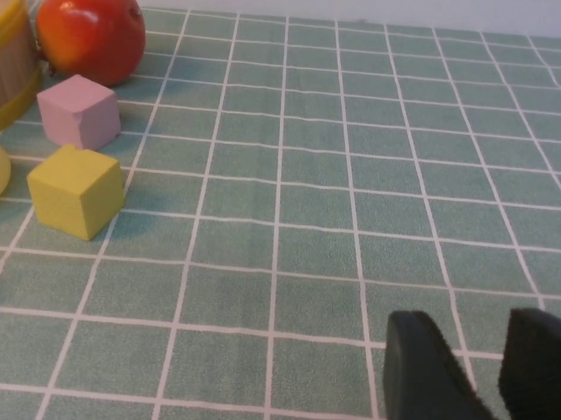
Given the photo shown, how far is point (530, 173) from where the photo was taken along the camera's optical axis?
1.252 ft

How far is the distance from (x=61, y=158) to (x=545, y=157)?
327 mm

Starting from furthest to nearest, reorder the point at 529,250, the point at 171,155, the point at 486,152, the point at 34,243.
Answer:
the point at 486,152 → the point at 171,155 → the point at 529,250 → the point at 34,243

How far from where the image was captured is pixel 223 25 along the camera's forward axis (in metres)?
0.510

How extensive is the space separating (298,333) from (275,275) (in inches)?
1.51

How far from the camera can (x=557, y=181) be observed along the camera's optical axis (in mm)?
377

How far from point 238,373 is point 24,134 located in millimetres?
231

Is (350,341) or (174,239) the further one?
(174,239)

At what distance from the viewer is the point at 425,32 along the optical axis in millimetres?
535

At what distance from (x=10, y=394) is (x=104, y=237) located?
98 millimetres

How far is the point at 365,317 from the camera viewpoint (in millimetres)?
276

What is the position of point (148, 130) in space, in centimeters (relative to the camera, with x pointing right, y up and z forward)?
(-9.3, 5.6, 37.8)

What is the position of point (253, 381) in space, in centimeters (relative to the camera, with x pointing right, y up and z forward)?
(-1.2, -7.8, 24.3)

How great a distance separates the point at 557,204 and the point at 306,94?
0.640ft

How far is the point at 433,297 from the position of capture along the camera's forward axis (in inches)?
11.45

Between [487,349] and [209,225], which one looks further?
[209,225]

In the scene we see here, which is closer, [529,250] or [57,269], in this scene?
[57,269]

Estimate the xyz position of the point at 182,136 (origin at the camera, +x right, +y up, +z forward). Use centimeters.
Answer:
(-6.9, 5.1, 37.7)

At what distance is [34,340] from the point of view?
0.806 feet

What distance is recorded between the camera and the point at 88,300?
26.6 cm

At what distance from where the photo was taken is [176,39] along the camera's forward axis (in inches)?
18.98

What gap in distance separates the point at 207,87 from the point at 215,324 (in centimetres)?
22.7

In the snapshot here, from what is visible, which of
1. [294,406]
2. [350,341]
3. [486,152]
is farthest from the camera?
[486,152]
